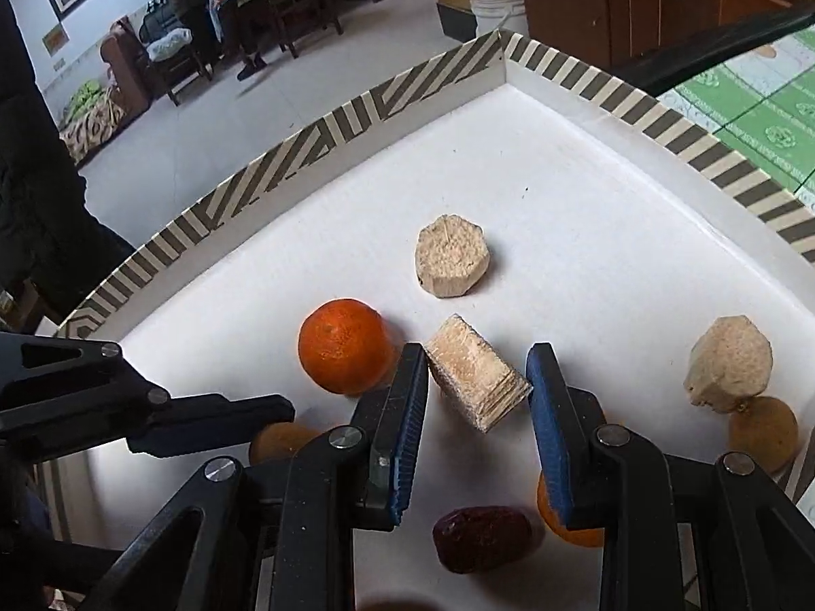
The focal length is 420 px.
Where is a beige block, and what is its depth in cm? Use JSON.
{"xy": [484, 384], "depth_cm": 10.5}
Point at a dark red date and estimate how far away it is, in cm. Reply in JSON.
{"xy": [482, 538], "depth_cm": 9.4}
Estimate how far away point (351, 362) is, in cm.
12.5
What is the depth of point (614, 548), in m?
0.053
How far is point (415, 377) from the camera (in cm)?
10.4
